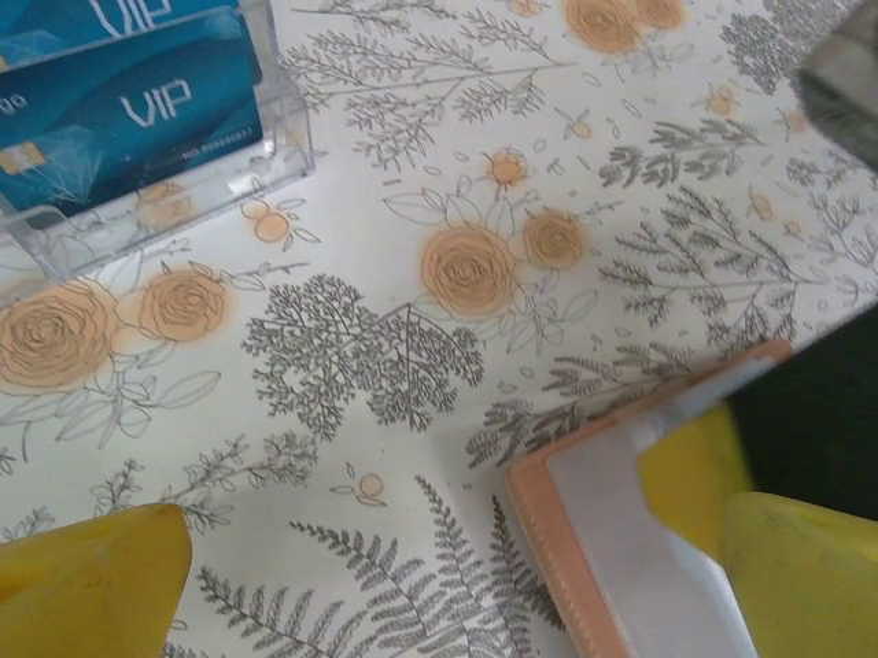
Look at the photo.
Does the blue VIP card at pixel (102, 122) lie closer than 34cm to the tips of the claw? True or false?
true
